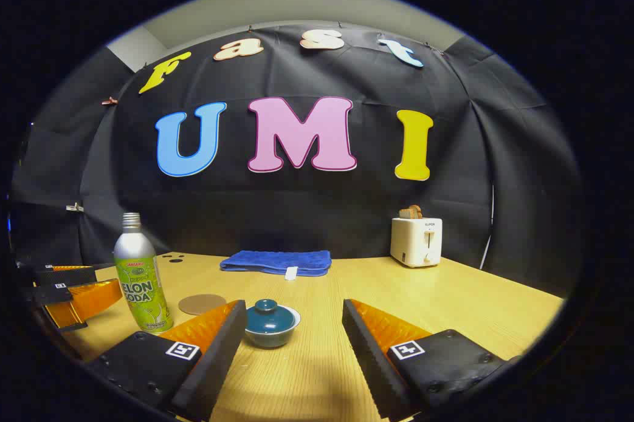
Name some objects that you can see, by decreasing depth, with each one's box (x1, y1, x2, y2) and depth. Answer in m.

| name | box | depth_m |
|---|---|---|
| blue letter U | [155, 102, 227, 177] | 0.675 |
| pink letter M | [248, 97, 357, 172] | 0.601 |
| folded blue towel | [220, 251, 331, 276] | 0.575 |
| yellow letter I | [395, 110, 433, 181] | 0.548 |
| white toaster | [390, 218, 443, 267] | 0.491 |
| brown round coaster | [178, 294, 226, 315] | 0.315 |
| teal lidded bowl | [245, 299, 301, 348] | 0.194 |
| green soda bottle | [114, 213, 173, 334] | 0.179 |

